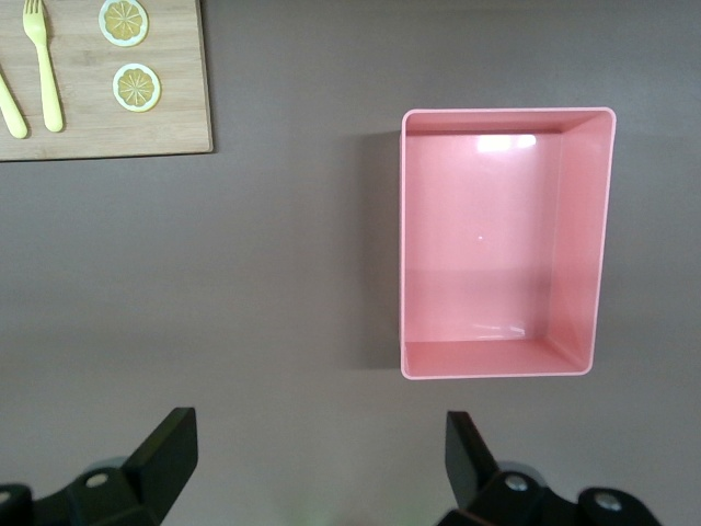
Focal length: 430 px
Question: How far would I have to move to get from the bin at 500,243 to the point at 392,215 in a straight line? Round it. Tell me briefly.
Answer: ~16 cm

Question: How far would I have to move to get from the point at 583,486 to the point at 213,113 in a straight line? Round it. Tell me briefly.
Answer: ~79 cm

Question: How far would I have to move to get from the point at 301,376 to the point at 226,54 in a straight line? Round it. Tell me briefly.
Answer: ~46 cm

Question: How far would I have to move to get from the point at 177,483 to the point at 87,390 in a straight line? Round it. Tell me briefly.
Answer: ~62 cm

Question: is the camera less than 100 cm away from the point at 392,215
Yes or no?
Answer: Yes

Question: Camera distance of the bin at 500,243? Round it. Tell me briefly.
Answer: 60 cm or so.

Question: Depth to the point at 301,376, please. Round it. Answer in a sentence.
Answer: It's about 63 cm away.

